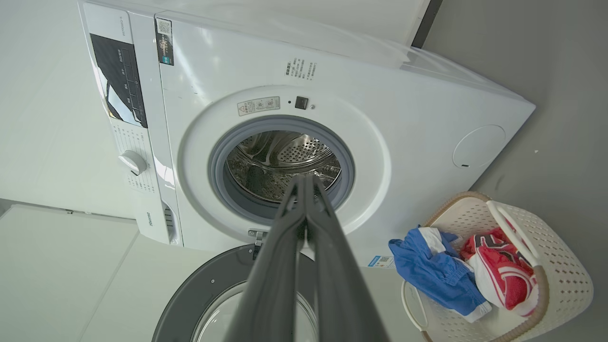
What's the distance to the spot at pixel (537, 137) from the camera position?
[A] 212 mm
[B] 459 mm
B
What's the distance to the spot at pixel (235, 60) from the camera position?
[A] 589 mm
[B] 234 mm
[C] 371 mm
C
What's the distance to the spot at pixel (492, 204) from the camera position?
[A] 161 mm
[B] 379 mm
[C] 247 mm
B
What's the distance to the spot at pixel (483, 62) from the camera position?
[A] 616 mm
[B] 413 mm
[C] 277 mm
A
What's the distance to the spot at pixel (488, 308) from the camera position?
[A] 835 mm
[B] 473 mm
B
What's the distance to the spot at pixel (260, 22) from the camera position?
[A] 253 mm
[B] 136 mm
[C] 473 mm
C
